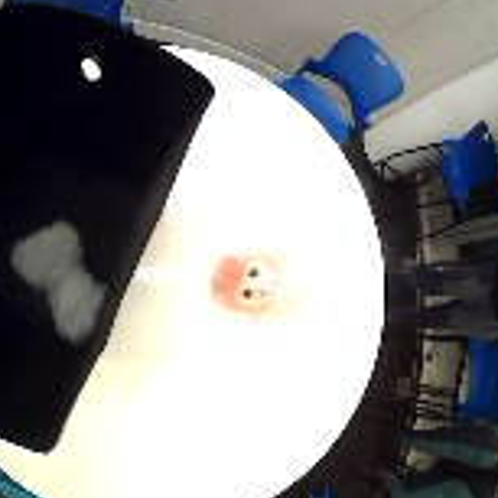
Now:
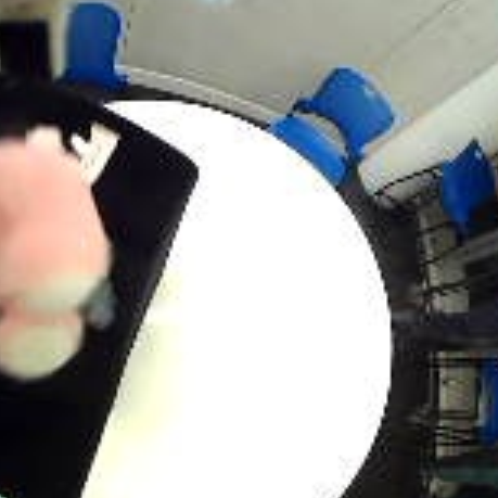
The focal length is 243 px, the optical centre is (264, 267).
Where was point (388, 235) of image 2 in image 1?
[388, 206]
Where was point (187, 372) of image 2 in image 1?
[181, 316]
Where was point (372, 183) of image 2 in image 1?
[376, 152]
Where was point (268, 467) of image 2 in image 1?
[257, 417]
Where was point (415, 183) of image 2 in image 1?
[419, 157]
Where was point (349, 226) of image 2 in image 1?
[350, 183]
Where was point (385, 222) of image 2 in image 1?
[385, 193]
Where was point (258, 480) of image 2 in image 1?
[247, 430]
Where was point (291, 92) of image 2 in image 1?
[301, 50]
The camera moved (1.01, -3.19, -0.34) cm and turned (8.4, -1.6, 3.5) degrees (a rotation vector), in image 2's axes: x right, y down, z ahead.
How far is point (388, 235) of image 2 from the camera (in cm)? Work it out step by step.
Match in image 1: (388, 206)
Lens distortion: too large to triangulate
Estimated depth ≈ 214.4 cm
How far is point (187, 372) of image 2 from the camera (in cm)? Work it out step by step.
Match in image 1: (181, 316)
Lens distortion: too large to triangulate
Estimated depth ≈ 38.7 cm
